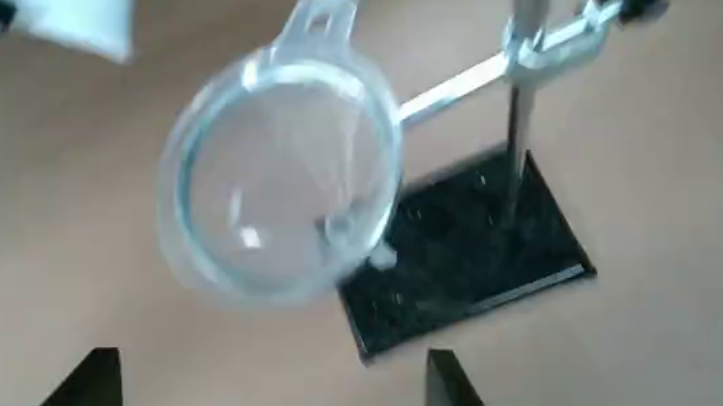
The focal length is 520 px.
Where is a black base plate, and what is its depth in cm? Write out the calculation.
Position in the image: (465, 265)
Edge pixels: (339, 290), (557, 207)
Size in pixels = √((557 - 339)² + (290 - 207)²) = 233 px
True size ≈ 20.1 cm
Distance from the camera = focal length × true size / size in pixels = 520 × 20.1 / 233 = 44.9 cm
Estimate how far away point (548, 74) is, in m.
0.157
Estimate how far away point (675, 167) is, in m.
0.419
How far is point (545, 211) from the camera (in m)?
0.436
